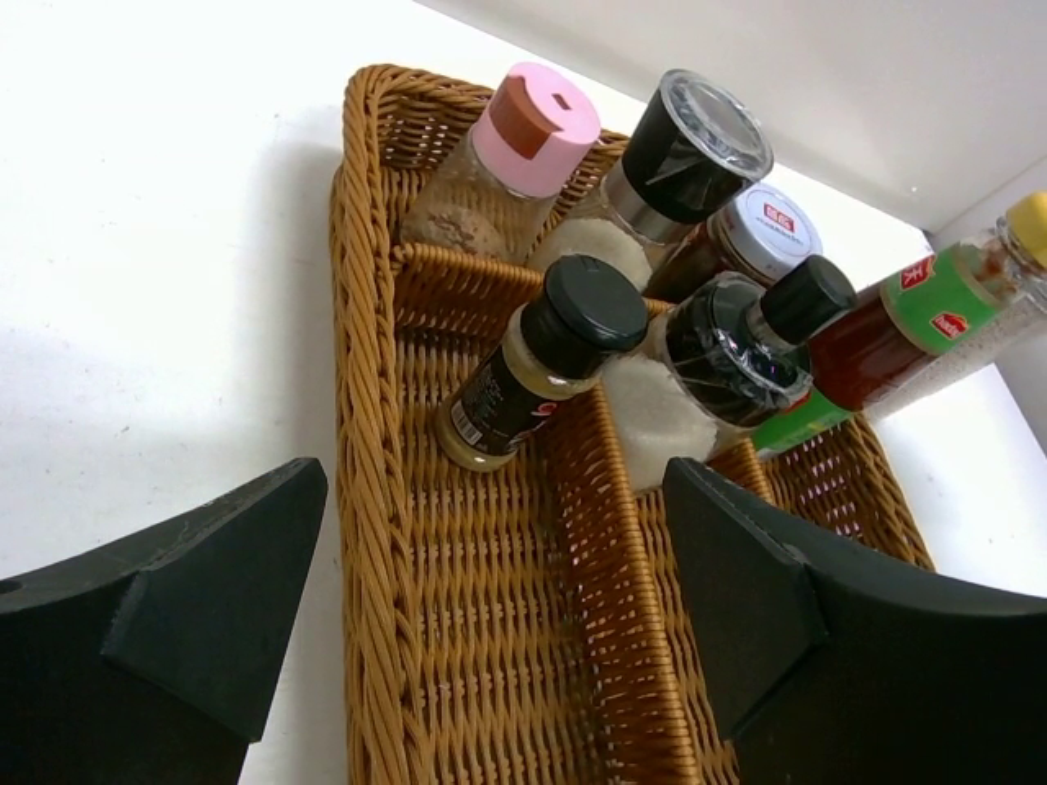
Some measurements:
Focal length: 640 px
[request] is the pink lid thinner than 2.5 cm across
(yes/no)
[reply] No
